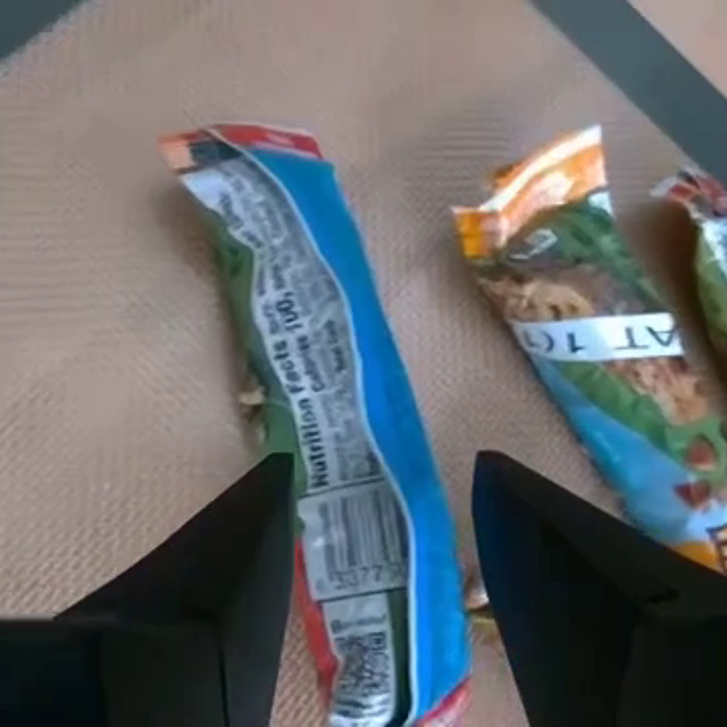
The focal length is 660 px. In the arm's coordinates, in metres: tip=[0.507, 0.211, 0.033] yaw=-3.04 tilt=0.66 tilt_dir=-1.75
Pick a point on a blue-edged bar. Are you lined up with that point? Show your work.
Blue-edged bar: pixel (322, 445)
Where the gripper would land if lowered straight down: (377, 479)
Error right in the picture ~ -0.007 m
Error up in the picture ~ 0.006 m
Picture right, in the arm's axes = (cos(yaw), sin(yaw)) = (cos(-3.04), sin(-3.04)) = (-0.995, -0.101)
Picture up, in the arm's axes = (-sin(yaw), cos(yaw)) = (0.101, -0.995)
Move = error right * picture right + error up * picture up = -0.007 * (-0.995, -0.101) + 0.006 * (0.101, -0.995) = (0.008, -0.005) m
Goal = tip + move = (0.507, 0.211) + (0.008, -0.005) = (0.515, 0.206) m
Length of the move = sqrt(0.008**2 + (-0.005)**2) = 0.009 m
Lined up (within 0.02 m)? 0.009 < 0.02, so yes
